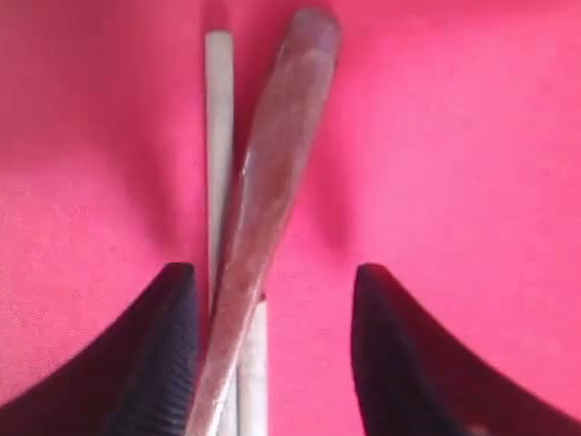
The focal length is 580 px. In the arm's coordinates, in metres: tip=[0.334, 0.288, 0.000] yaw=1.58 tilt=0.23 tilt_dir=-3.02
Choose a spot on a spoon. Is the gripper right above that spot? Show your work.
Spoon: pixel (258, 227)
Spot straight below the gripper: (271, 284)
Gap right in the picture ≈ -0.003 m
Gap up in the picture ≈ 0.013 m
Picture right, in the arm's axes = (cos(yaw), sin(yaw)) = (cos(1.58), sin(1.58)) = (-0.009, 1.000)
Picture up, in the arm's axes = (-sin(yaw), cos(yaw)) = (-1.000, -0.009)
Move = gap right × picture right + gap up × picture up = -0.003 × (-0.009, 1.000) + 0.013 × (-1.000, -0.009) = (-0.013, -0.003) m
Goal = tip + move = (0.334, 0.288) + (-0.013, -0.003) = (0.321, 0.285) m
Distance to move = √((-0.013)² + (-0.003)²) = 0.013 m
Lined up (within 0.02 m)? 0.013 < 0.02, so yes
